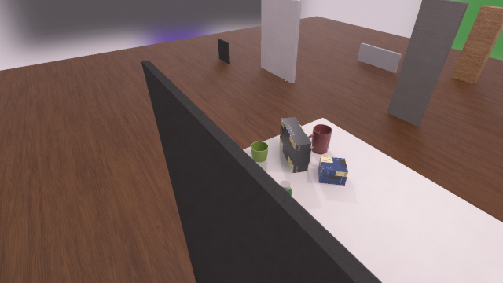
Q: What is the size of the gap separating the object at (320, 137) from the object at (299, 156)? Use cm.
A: 2.3
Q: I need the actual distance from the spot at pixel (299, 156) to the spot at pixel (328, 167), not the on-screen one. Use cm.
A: 10.2
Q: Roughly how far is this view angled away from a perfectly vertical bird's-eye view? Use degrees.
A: 55
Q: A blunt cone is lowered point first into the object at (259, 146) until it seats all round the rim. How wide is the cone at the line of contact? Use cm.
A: 6.1
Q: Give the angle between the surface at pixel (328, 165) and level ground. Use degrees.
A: 0
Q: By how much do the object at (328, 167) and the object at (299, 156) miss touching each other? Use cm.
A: 3.5
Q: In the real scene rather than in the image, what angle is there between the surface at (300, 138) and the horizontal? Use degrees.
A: 0
